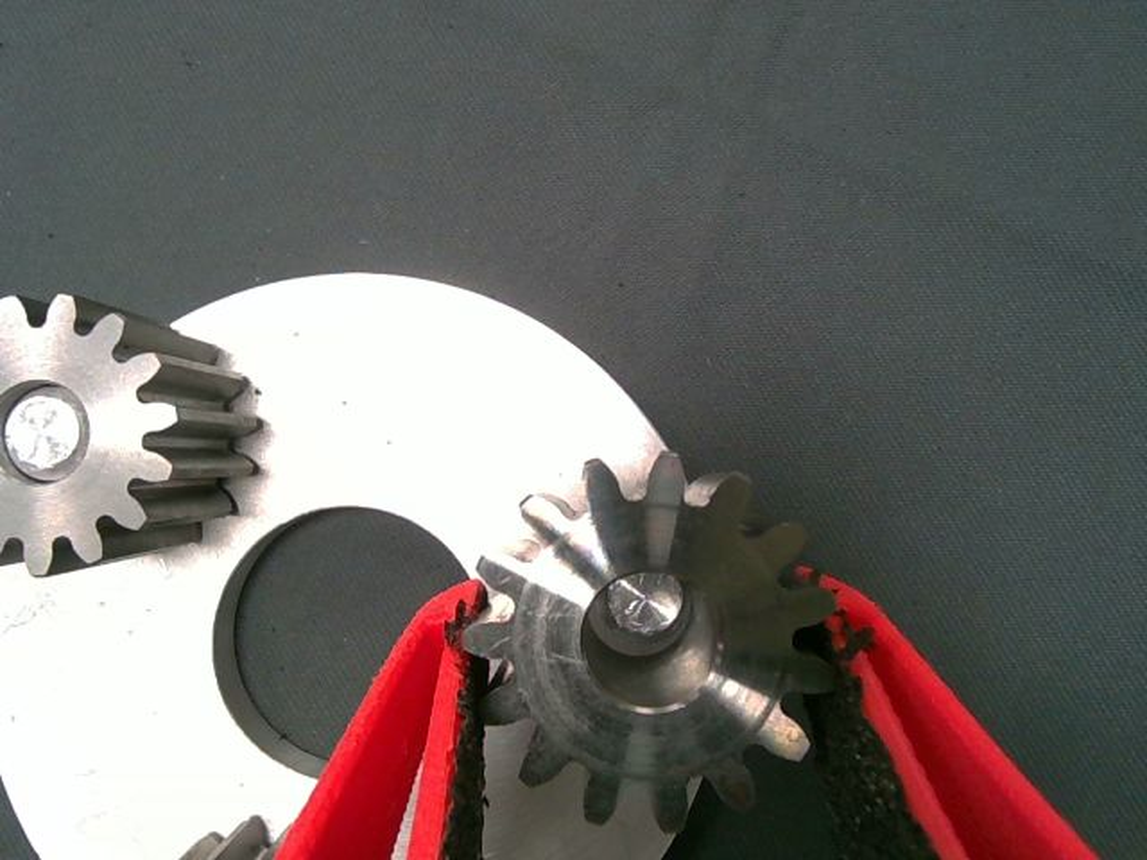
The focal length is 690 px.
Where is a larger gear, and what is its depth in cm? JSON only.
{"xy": [699, 649], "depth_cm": 7.7}
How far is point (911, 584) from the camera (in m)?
0.135
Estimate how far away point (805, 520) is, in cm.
13.5
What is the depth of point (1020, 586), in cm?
13.5
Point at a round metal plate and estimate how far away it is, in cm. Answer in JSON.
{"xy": [420, 402], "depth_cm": 12.8}
